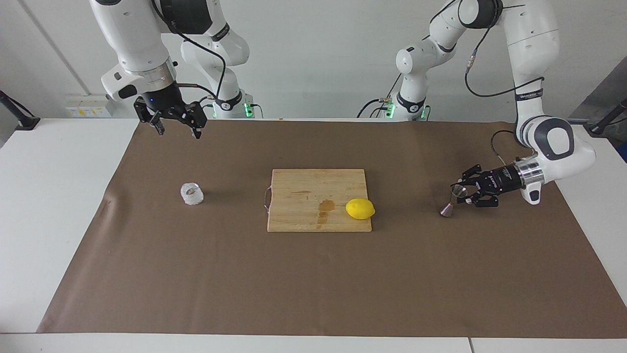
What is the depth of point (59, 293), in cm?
83.3
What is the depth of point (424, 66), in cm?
111.9
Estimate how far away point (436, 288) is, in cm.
85.8
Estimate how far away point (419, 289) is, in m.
0.85
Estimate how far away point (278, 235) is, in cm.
94.6
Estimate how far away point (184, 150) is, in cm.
114.8
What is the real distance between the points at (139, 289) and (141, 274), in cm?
4.1
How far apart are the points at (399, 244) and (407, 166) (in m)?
0.32
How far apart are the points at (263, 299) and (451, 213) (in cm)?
65.1
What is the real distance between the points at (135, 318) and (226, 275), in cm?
25.0
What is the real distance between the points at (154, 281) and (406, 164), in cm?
91.1
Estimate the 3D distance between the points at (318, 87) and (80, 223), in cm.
138.8
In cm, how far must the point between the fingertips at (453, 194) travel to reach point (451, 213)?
9.8
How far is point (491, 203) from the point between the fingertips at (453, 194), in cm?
10.6
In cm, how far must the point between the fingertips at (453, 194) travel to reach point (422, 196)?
12.8
